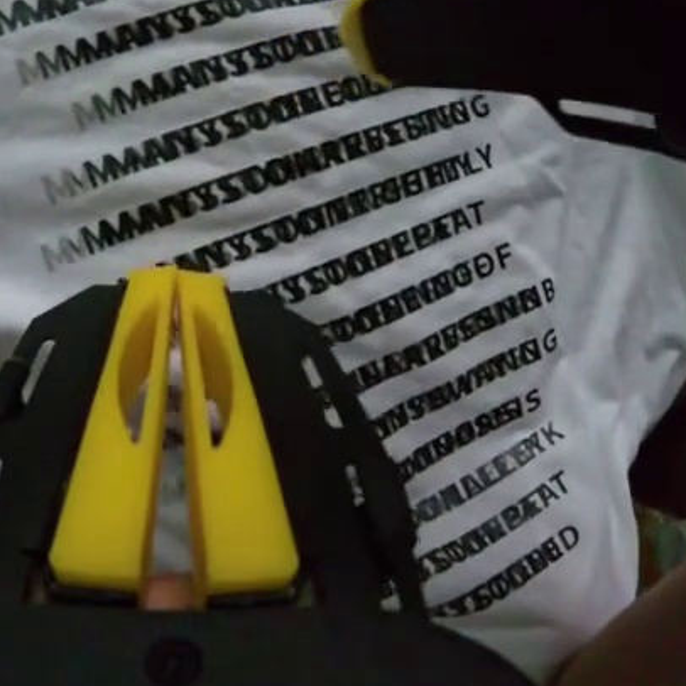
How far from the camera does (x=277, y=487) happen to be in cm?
7.6

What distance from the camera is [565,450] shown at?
0.29 meters

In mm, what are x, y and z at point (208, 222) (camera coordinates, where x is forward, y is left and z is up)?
(203, 59, 55)

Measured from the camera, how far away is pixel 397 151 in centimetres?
23.4

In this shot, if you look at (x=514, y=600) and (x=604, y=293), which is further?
(x=604, y=293)

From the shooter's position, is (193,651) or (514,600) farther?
(514,600)

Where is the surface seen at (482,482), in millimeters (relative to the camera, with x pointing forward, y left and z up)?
(271, -83, -78)

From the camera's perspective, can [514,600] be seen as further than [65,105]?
Yes

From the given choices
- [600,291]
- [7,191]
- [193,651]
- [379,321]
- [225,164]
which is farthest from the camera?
[600,291]

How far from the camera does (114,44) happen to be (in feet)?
0.55

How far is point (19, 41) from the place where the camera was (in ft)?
0.47

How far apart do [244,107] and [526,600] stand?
310 mm

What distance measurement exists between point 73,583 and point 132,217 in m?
0.17

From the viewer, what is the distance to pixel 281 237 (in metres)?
0.22

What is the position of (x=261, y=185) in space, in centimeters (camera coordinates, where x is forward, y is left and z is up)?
(20.9, 3.5, 7.2)

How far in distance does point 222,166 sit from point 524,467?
0.779 ft

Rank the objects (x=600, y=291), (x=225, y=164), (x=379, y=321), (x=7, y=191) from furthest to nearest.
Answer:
1. (x=600, y=291)
2. (x=379, y=321)
3. (x=225, y=164)
4. (x=7, y=191)

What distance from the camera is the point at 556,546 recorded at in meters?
0.27

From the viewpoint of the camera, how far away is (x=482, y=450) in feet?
0.90

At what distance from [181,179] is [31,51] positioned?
0.09m

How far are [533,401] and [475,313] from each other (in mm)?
69

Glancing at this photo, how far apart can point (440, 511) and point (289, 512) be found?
0.683ft

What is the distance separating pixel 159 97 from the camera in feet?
0.59
